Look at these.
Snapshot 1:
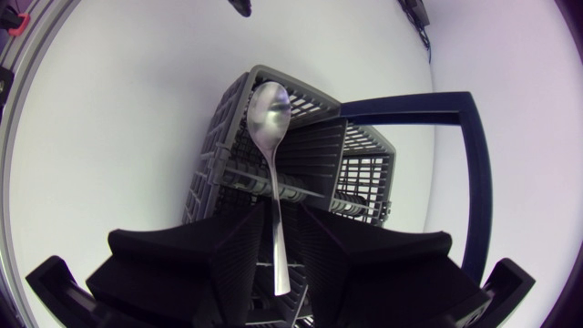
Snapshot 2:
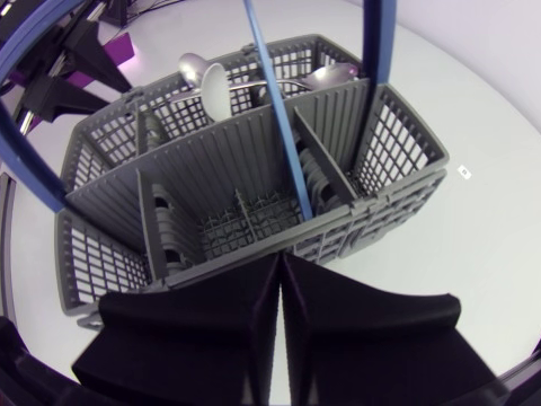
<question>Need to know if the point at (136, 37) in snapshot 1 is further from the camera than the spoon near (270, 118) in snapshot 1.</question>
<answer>yes</answer>
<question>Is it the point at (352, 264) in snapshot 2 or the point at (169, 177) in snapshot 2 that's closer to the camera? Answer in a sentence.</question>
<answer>The point at (169, 177) in snapshot 2 is in front.</answer>
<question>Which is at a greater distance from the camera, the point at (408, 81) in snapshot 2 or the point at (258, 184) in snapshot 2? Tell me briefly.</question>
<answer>Probably the point at (408, 81) in snapshot 2.</answer>
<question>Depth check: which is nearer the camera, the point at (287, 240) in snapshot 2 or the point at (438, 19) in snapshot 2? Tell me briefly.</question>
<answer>Should be the point at (287, 240) in snapshot 2.</answer>
